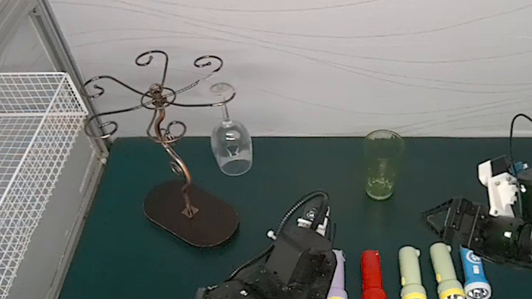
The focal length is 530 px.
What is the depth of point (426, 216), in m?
0.786
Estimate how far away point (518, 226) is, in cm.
70.3
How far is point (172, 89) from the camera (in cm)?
87.5
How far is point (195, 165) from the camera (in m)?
0.962
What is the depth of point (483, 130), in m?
1.250
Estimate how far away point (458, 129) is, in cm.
125.2
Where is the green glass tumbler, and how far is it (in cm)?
(381, 148), 106.0 cm
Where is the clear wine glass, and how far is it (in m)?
(233, 142), 0.915 m
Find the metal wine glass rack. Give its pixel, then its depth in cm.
(160, 100), 86.4 cm
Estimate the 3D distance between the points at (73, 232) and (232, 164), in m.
0.433
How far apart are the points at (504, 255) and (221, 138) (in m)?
0.501
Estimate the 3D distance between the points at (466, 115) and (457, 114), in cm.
2.2
